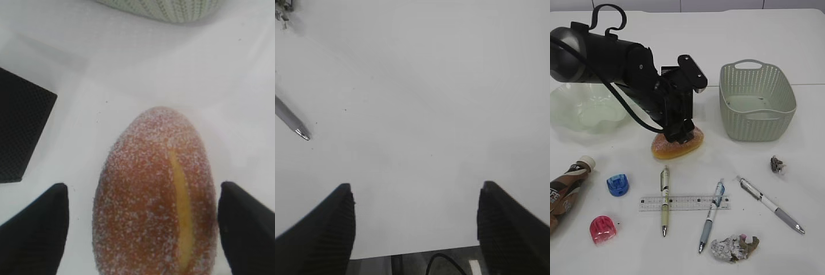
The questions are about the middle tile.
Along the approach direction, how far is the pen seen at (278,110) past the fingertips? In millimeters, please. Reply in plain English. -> Around 184 millimetres forward.
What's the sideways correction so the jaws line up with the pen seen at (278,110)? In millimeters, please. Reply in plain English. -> It's 137 millimetres left.
